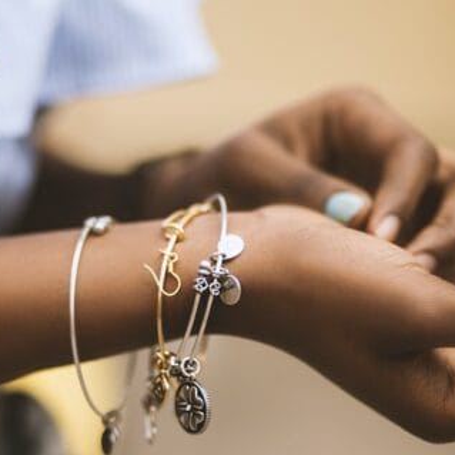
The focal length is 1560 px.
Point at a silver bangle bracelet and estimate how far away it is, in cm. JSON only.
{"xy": [190, 345], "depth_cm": 51.5}
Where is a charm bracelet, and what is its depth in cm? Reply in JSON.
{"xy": [164, 291], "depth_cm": 49.6}
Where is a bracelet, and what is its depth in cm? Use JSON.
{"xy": [114, 412], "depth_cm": 53.5}
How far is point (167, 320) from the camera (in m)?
0.504
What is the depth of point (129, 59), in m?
0.658
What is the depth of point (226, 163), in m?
0.598
